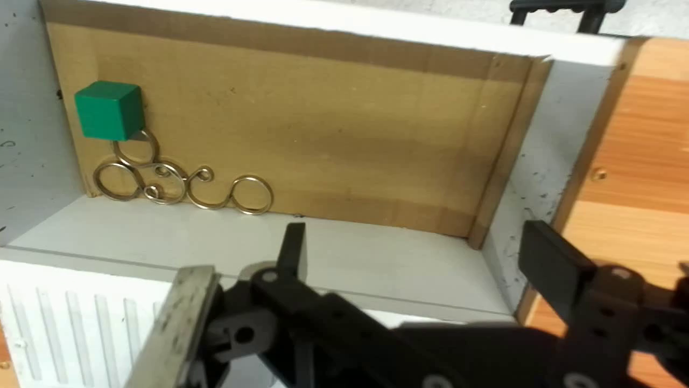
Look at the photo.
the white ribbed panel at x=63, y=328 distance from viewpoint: 26 cm.
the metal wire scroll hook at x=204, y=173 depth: 31 cm.
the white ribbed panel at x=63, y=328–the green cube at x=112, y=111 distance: 15 cm.
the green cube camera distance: 26 cm.
